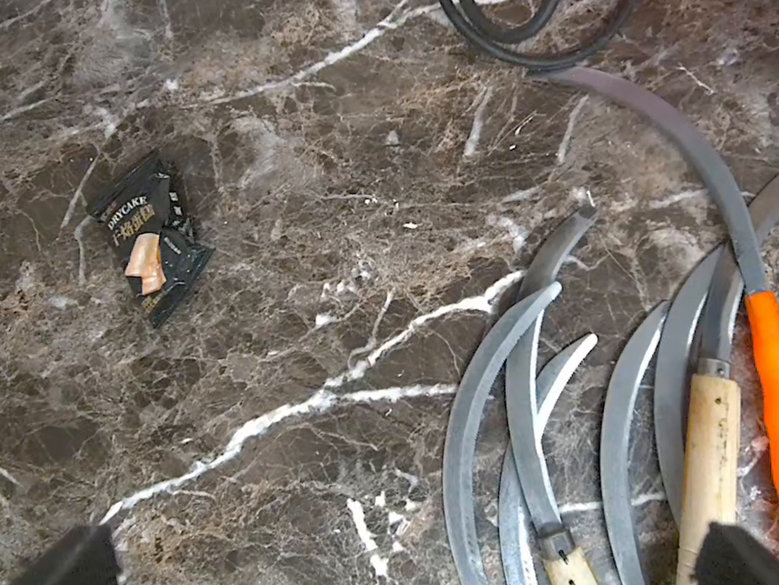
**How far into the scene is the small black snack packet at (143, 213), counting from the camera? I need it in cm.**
32.3 centimetres.

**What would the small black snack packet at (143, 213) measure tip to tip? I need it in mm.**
75 millimetres.

